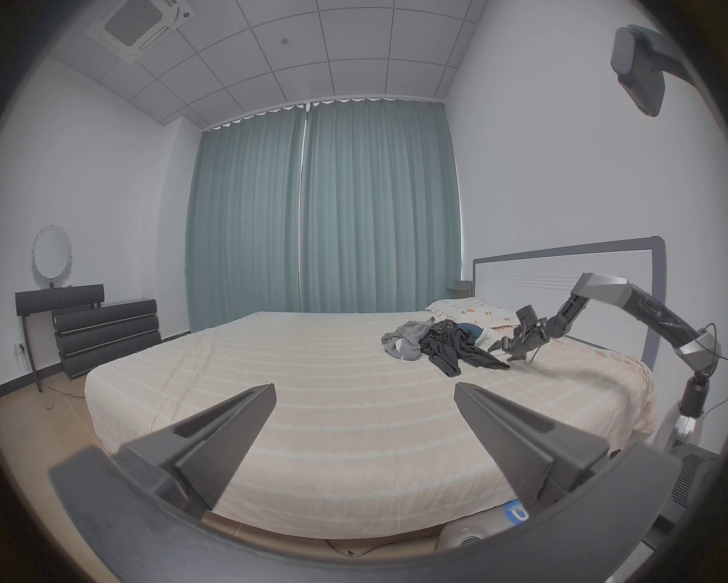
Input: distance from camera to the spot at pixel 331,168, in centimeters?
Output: The distance from the camera to the spot at pixel 331,168 is 188.1cm.
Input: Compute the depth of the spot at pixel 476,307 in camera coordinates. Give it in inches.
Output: The z-distance from the camera to the spot at pixel 476,307 is 45.9in.
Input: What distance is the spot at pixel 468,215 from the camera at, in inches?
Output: From where the picture was taken, the spot at pixel 468,215 is about 67.7in away.
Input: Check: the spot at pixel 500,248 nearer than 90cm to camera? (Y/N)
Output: N
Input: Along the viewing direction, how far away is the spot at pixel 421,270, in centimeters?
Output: The spot at pixel 421,270 lies at roughly 195.9cm from the camera.
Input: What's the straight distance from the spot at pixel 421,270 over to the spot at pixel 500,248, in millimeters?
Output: A straight line from the spot at pixel 421,270 to the spot at pixel 500,248 would be 827mm long.
